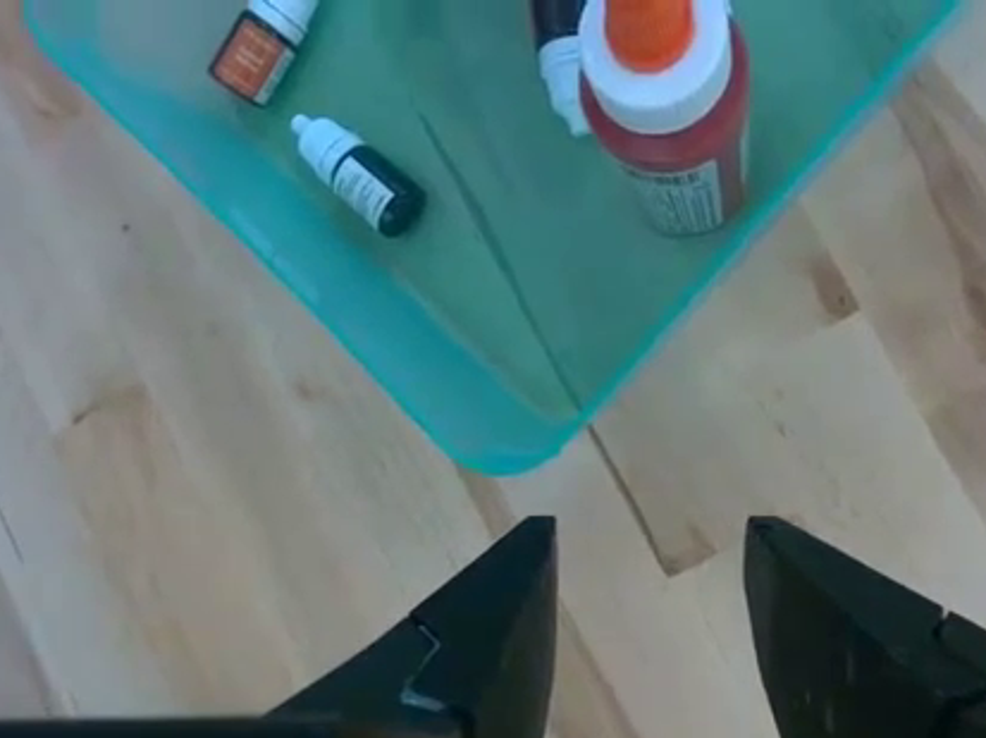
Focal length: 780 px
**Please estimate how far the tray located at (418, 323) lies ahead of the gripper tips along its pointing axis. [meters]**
~0.148 metres.

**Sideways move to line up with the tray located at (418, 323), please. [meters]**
0.067 metres left.

